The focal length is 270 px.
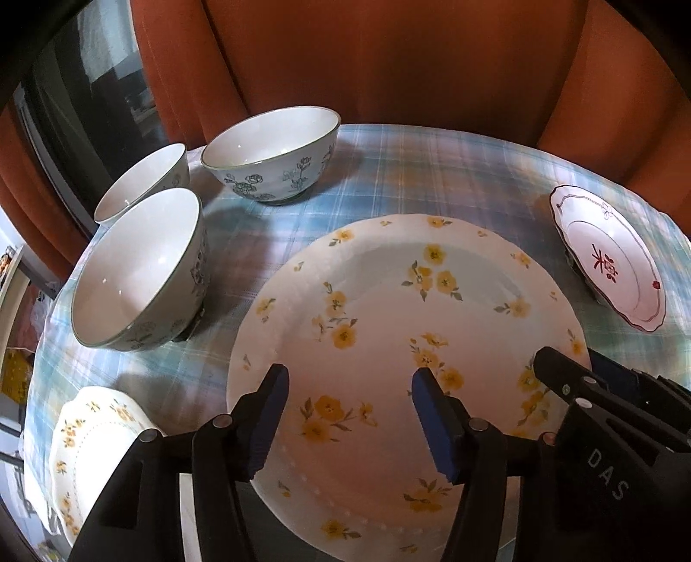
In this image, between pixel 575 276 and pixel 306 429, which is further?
pixel 575 276

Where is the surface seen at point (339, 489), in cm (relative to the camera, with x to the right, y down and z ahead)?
(-0.4, 8.2, 9.6)

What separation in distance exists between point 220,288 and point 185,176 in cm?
13.2

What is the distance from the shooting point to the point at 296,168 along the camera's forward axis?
17.3cm

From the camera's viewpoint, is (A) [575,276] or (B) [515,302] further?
(A) [575,276]

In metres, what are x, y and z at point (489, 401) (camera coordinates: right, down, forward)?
(0.078, 0.055, 0.125)

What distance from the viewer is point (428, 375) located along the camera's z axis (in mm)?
102

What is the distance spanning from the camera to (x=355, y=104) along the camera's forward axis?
28.2 cm

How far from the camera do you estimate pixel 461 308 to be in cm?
15.4

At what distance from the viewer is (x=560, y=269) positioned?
0.17m

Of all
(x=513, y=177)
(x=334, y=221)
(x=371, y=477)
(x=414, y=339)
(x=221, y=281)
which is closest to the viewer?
(x=371, y=477)

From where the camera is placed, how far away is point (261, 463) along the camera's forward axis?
0.242ft

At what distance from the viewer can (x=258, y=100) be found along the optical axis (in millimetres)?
274

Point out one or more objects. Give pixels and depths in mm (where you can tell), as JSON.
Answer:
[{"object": "dark window", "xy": [87, 108]}, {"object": "yellow-flowered plate", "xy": [388, 324], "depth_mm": 154}]

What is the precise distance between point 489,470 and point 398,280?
0.413ft

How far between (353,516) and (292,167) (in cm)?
20.8

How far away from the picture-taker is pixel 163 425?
0.438 feet

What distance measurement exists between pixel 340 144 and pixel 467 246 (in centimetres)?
21.6
